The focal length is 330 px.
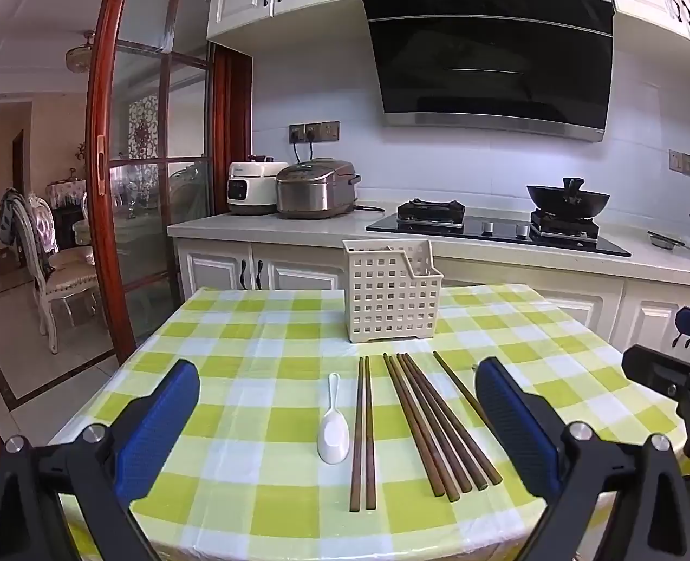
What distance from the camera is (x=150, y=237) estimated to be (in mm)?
1250

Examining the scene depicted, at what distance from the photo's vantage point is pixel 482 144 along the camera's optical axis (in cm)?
120.2

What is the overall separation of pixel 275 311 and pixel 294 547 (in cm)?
47.3

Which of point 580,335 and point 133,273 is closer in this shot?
point 580,335

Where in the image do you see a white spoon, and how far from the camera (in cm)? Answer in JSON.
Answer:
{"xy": [332, 432], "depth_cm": 30.8}

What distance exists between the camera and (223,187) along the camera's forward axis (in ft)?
5.117

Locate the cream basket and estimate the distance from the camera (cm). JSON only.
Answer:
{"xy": [391, 300], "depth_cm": 50.0}

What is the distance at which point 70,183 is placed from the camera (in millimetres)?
2630

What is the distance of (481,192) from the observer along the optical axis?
1.265 metres

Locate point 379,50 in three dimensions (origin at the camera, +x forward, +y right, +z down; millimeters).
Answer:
(1005, 130, -834)

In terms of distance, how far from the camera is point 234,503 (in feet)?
0.767

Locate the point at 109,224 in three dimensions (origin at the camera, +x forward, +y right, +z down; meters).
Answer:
(0.985, -0.857, -0.197)

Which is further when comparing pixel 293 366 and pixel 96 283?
pixel 96 283

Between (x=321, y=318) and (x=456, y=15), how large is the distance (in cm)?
106.1

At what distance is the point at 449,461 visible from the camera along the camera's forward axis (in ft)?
0.923

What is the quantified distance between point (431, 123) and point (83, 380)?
219.1 centimetres

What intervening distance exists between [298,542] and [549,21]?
1.370 m

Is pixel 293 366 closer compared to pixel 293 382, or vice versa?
pixel 293 382

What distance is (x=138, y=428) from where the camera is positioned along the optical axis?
0.072 m
